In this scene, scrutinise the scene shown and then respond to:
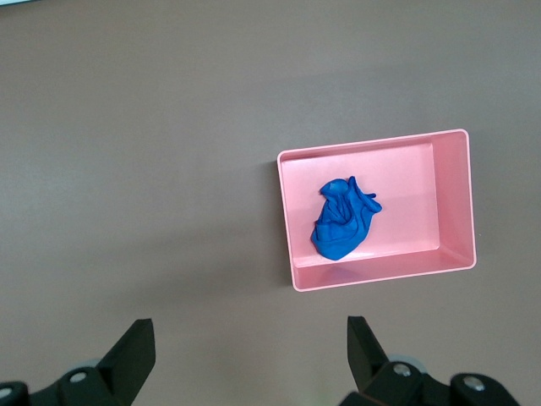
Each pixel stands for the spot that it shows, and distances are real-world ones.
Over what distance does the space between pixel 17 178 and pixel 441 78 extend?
838 mm

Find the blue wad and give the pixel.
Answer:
(342,219)

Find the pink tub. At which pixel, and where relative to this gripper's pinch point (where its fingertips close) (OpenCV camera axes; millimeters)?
(453, 198), offset (340, -71, 427)

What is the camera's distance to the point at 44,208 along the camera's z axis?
2.083ft

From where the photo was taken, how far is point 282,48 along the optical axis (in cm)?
60.7

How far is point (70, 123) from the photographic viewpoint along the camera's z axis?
24.27 inches

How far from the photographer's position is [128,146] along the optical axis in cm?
62.4

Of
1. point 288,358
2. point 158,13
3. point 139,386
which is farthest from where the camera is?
point 288,358

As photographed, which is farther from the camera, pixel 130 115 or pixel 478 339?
pixel 478 339

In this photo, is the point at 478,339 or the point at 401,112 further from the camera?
the point at 478,339

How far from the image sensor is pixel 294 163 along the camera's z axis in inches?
24.91

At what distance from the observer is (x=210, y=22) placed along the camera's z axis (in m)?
0.599

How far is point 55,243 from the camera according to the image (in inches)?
25.33

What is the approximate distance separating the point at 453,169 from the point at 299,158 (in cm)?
27.6

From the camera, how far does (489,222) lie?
0.653 m

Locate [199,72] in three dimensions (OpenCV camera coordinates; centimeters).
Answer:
(-13.8, -24.7, 61.0)

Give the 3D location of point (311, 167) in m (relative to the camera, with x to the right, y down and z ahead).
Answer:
(0.075, -0.072, 0.634)

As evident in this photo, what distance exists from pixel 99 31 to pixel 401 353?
0.871m

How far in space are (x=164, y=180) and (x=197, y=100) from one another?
166 millimetres
